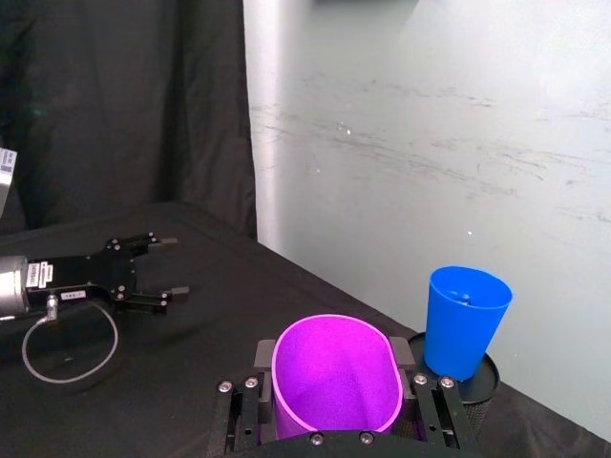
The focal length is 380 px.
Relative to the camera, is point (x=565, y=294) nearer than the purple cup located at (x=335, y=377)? No.
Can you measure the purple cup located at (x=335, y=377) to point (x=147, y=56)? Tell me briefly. Estimated: 81.4 cm.
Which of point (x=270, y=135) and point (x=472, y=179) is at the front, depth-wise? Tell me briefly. Point (x=472, y=179), it seems.
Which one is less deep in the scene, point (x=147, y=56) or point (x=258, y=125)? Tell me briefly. Point (x=147, y=56) is closer to the camera.
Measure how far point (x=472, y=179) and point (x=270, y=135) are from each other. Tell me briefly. About 57.9 cm.
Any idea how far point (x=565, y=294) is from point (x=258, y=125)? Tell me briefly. Somewhere around 85.2 cm.
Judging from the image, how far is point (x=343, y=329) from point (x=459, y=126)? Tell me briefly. Somewhere around 64.0 cm.
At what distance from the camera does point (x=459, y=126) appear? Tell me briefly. Close to 69.4 cm.
